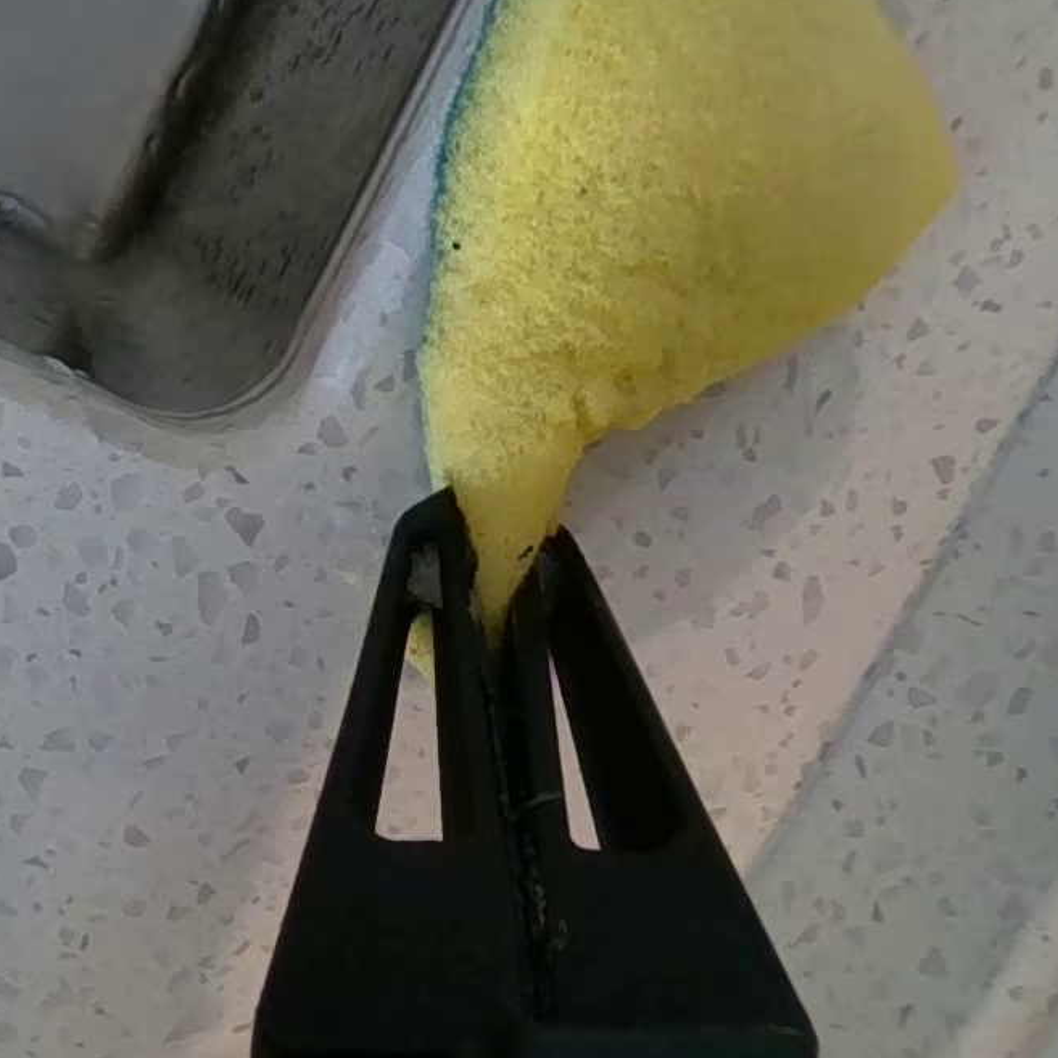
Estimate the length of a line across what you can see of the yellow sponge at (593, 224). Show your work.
True size ≈ 4.6 cm
Endpoints: (464, 86), (734, 374)
Apparent size = √((734 − 464)² + (374 − 86)²) = 395 px
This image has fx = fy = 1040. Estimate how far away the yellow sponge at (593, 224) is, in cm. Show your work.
Depth = focal length × true size / apparent size = 1040 × 4.6 / 395 = 12.1 cm
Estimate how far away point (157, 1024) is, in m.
0.14
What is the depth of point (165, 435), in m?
0.13
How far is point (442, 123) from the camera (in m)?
0.11
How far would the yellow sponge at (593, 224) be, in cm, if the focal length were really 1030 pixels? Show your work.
Depth = focal length × true size / apparent size = 1030 × 4.6 / 395 = 12.0 cm
